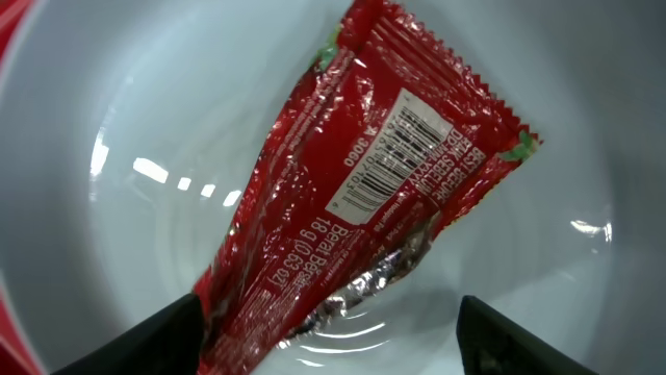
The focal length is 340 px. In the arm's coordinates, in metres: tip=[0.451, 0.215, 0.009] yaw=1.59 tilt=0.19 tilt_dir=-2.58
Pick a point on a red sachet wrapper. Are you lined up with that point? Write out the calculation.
Red sachet wrapper: at (396, 141)
Spot straight below the gripper: (329, 310)
Offset right in the picture ≈ 0.016 m
Offset up in the picture ≈ 0.048 m
Picture right, in the arm's axes = (cos(yaw), sin(yaw)) = (cos(1.59), sin(1.59)) = (-0.019, 1.000)
Picture up, in the arm's axes = (-sin(yaw), cos(yaw)) = (-1.000, -0.019)
Move = offset right × picture right + offset up × picture up = 0.016 × (-0.019, 1.000) + 0.048 × (-1.000, -0.019) = (-0.048, 0.015) m
Target = tip + move = (0.451, 0.215) + (-0.048, 0.015) = (0.403, 0.230) m
Length of the move = √((-0.048)² + 0.015²) = 0.050 m
Lined up (within 0.02 m)? 0.050 ≥ 0.02, so no
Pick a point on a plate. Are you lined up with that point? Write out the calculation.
Plate: at (147, 83)
Spot straight below the gripper: (329, 310)
Offset right in the picture ≈ -0.046 m
Offset up in the picture ≈ 0.061 m
Picture right, in the arm's axes = (cos(yaw), sin(yaw)) = (cos(1.59), sin(1.59)) = (-0.019, 1.000)
Picture up, in the arm's axes = (-sin(yaw), cos(yaw)) = (-1.000, -0.019)
Move = offset right × picture right + offset up × picture up = -0.046 × (-0.019, 1.000) + 0.061 × (-1.000, -0.019) = (-0.060, -0.047) m
Target = tip + move = (0.451, 0.215) + (-0.060, -0.047) = (0.391, 0.168) m
Length of the move = √((-0.060)² + (-0.047)²) = 0.076 m
Lined up (within 0.02 m)? 0.076 ≥ 0.02, so no
